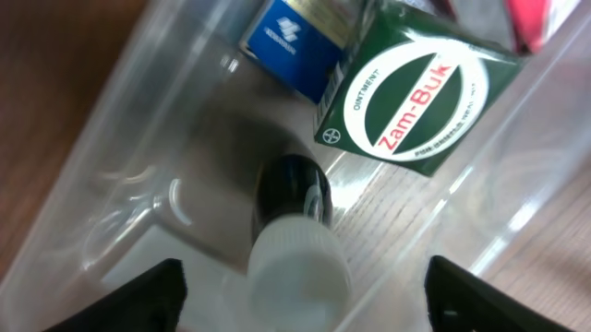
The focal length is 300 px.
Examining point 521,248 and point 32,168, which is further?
point 521,248

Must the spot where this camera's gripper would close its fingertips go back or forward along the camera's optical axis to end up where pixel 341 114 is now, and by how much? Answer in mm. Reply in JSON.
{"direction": "forward", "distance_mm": 32}

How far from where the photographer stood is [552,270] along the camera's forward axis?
23.1cm

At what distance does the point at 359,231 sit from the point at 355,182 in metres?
0.04

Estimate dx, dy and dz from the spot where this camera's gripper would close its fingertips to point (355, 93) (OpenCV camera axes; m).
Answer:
(0.025, -0.063, 0.026)

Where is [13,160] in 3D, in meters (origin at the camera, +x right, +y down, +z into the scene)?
(-0.174, -0.004, 0.182)

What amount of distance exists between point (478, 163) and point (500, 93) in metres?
0.10

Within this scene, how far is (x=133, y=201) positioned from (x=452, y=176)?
0.703 ft

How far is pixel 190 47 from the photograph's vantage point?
175mm

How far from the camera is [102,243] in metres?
0.20

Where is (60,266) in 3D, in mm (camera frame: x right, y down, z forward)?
(-159, 67, 199)

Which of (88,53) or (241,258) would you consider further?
(241,258)

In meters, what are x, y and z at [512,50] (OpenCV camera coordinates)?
(0.087, -0.047, 0.120)

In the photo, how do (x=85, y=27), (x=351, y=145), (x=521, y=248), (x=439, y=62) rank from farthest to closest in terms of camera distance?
(x=521, y=248) > (x=85, y=27) > (x=351, y=145) > (x=439, y=62)

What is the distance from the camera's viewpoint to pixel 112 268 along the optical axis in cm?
20.3

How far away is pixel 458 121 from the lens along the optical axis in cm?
12.6

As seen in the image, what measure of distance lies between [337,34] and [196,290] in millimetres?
189

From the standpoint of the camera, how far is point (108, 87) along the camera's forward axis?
17.6 cm

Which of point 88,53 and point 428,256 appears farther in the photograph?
point 428,256

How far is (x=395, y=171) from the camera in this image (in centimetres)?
20.3

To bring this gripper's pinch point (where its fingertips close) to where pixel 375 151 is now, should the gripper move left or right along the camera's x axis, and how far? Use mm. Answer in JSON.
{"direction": "right", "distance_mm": 37}

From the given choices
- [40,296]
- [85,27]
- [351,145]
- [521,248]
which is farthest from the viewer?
[521,248]

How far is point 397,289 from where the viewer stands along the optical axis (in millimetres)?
223

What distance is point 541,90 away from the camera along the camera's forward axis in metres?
0.20

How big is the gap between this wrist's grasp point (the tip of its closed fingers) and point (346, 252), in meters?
0.13

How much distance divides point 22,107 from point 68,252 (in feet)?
0.31

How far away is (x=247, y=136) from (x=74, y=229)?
12.9 cm
